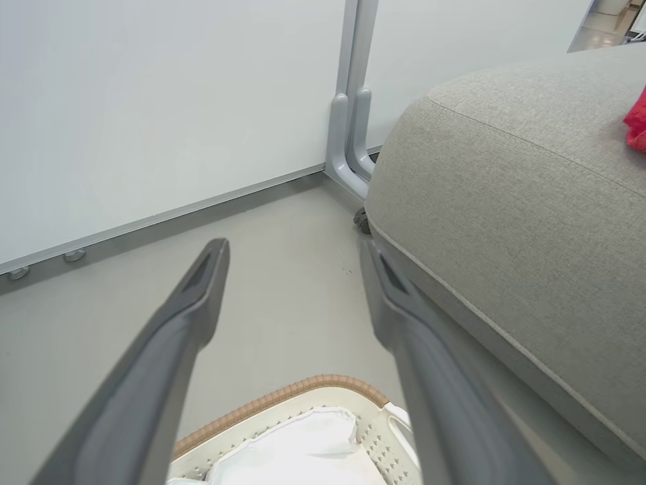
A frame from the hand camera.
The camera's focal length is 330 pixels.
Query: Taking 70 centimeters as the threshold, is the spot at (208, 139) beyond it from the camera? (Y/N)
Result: N
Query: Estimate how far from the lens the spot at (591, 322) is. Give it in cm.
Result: Approximately 35.2 centimeters
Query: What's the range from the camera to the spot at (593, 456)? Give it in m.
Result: Approximately 0.461 meters
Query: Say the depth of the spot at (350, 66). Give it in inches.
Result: Approximately 26.3 inches
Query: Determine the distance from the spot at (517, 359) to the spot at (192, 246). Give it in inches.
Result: Approximately 22.2 inches
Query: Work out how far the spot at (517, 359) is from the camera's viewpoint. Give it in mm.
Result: Approximately 448 millimeters
